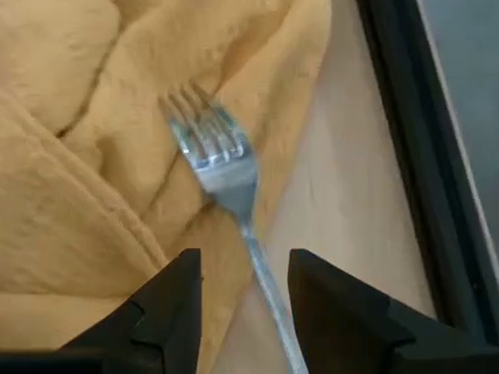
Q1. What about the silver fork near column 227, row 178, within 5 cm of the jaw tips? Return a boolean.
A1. False

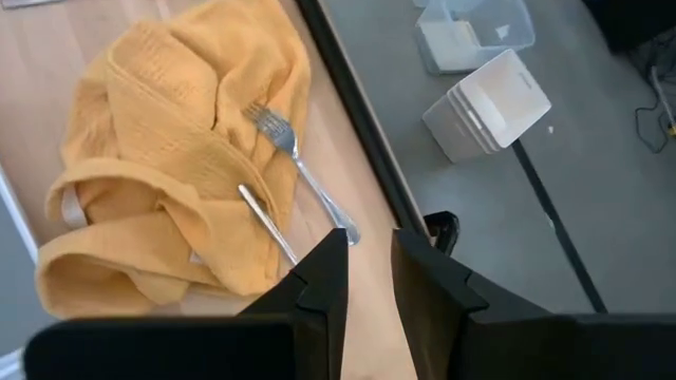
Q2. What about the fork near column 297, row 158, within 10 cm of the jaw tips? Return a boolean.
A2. False

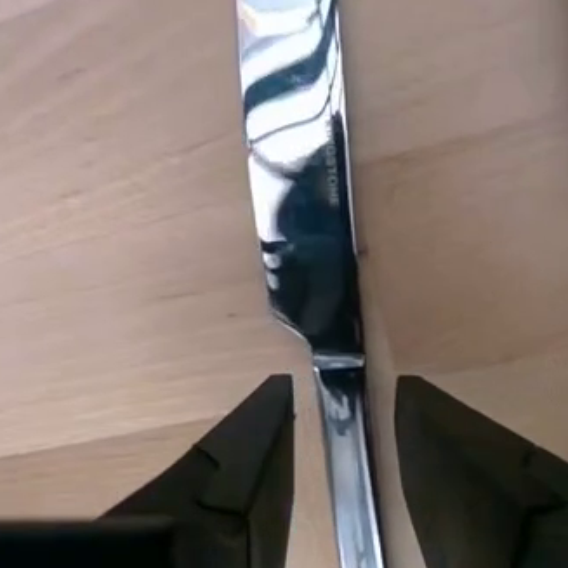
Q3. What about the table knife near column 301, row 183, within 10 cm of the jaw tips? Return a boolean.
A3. True

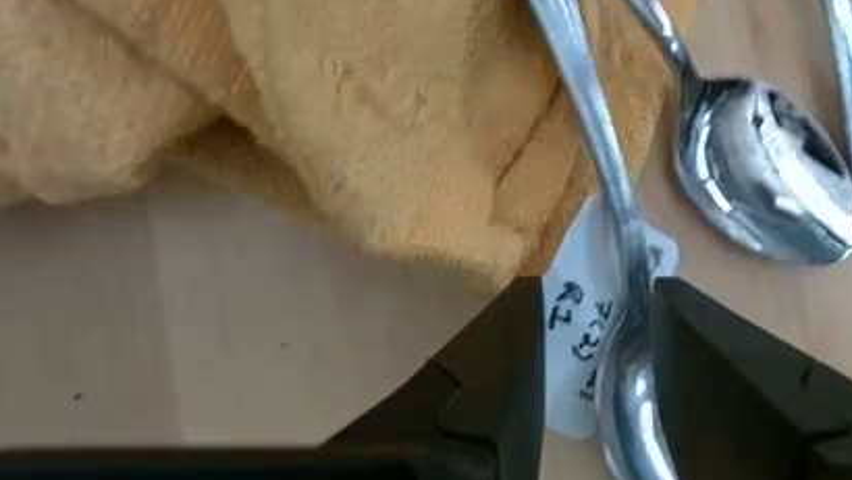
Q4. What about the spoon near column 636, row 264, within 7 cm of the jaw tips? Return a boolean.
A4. True

